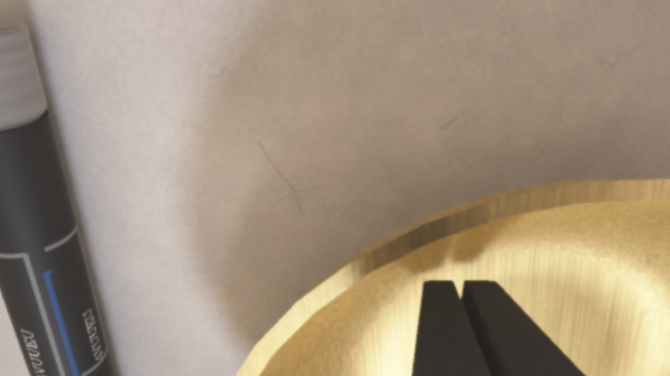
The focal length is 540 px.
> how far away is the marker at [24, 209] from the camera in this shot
about 8.4 cm
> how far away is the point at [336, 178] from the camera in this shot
about 9.9 cm
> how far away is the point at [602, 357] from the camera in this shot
about 11.7 cm
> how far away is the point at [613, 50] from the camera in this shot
about 9.1 cm
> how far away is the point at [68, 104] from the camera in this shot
about 9.1 cm
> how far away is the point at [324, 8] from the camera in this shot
about 8.6 cm
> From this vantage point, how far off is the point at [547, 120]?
about 9.6 cm
